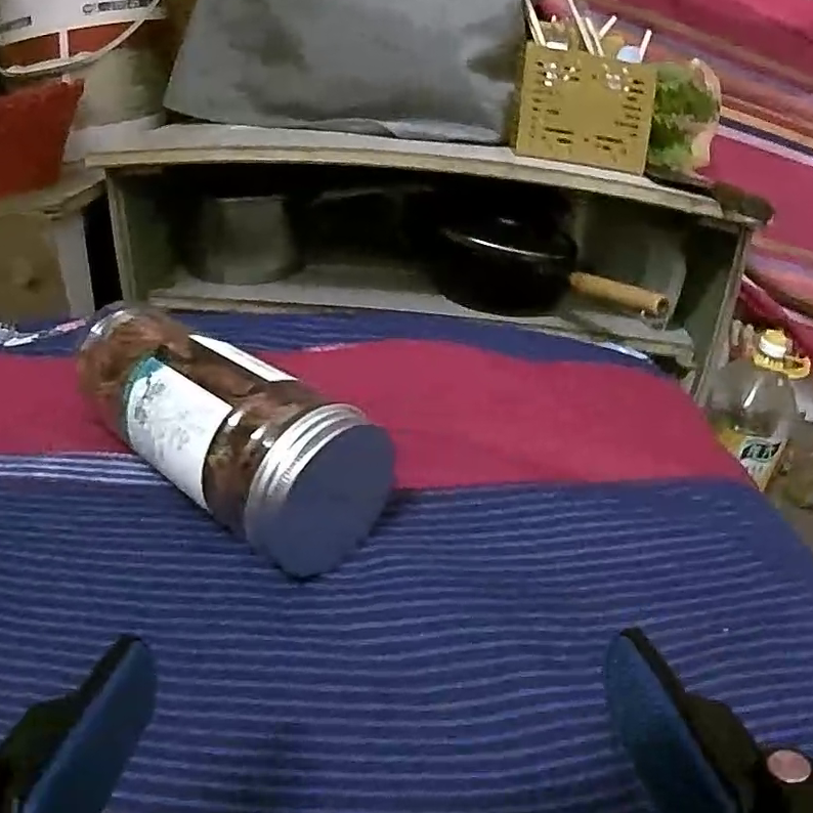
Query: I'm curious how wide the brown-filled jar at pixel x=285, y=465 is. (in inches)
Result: 2 inches.
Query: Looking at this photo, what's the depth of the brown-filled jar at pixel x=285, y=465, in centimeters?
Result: 19 centimeters.
